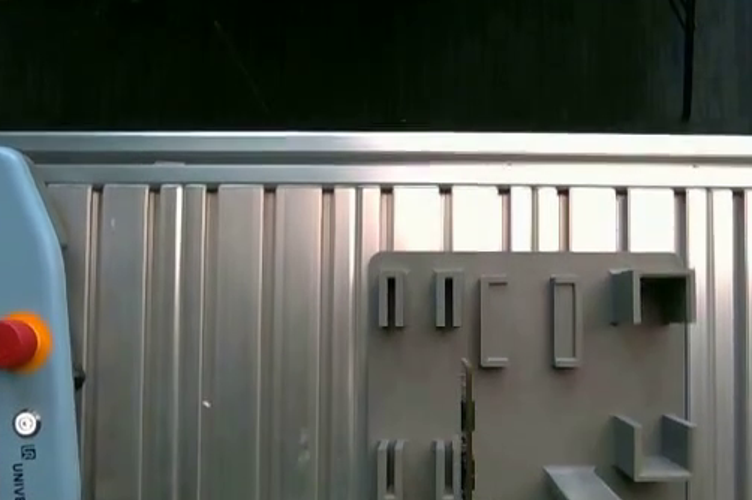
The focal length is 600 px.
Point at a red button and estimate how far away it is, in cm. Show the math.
Position in the image: (5, 342)
Edge pixels: (7, 319), (7, 369)
Apparent size = 369 - 319 = 50 px
True size ≈ 2.9 cm
Distance = focal length * true size / apparent size = 600 * 2.9 / 50 = 34.8 cm
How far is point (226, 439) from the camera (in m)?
0.394
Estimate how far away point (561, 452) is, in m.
0.387
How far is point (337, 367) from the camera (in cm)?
39.5
